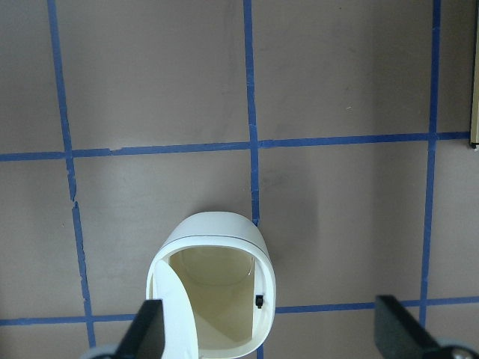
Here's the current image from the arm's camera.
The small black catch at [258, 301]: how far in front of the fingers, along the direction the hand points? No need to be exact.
roughly 7 in
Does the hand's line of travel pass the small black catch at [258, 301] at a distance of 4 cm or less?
no
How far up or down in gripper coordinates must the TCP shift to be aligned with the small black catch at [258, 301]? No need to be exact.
down by 3 in
